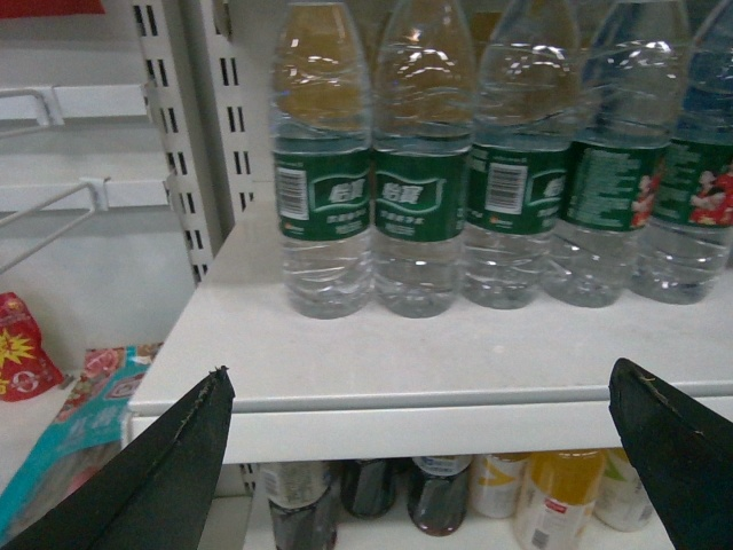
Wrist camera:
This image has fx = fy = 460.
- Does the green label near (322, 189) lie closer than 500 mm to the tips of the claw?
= Yes.
